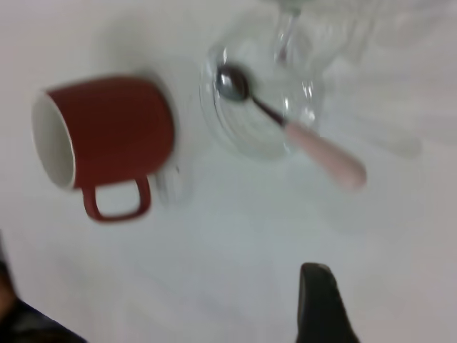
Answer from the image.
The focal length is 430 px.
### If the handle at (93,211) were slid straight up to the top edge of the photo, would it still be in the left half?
Yes

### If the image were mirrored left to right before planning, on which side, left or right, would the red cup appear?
Right

